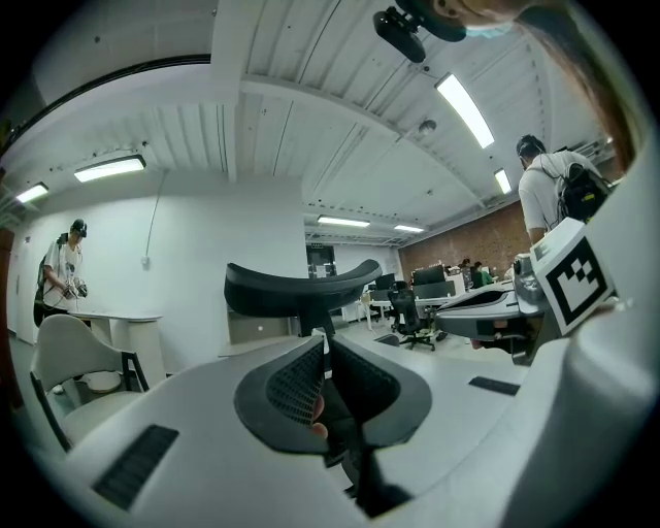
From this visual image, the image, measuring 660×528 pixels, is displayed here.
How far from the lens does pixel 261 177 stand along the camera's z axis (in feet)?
6.455

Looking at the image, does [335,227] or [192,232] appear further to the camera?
[335,227]

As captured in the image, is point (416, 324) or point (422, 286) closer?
point (416, 324)

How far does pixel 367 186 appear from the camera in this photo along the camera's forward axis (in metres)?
2.666

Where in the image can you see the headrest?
(299,288)

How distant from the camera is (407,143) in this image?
1514 mm

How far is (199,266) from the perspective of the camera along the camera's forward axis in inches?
54.55

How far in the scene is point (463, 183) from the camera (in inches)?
92.78

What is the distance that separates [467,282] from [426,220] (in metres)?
3.010

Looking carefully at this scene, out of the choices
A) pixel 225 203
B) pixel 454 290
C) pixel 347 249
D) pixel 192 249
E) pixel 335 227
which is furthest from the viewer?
pixel 347 249

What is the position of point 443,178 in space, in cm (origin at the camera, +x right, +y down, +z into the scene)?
(225.1, -165.2, 246.4)

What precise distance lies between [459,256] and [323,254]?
4689mm

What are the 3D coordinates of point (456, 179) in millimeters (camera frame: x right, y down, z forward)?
(2339, -1529, 2223)

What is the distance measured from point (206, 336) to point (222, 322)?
0.219 m

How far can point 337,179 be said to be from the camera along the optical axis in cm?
242.1

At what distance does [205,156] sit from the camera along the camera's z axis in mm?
1401

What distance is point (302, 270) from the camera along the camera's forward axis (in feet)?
6.282

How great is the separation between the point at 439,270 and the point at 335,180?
234.1 cm
